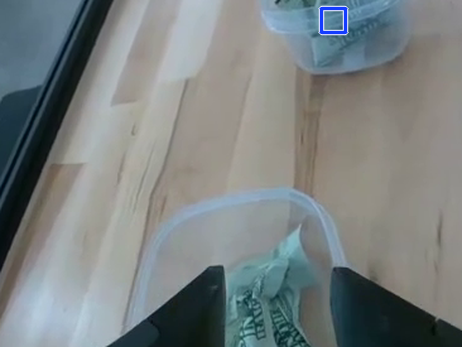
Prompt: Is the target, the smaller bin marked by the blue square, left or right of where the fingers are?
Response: right

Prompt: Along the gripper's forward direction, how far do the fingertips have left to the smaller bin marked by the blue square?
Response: 5.2 in

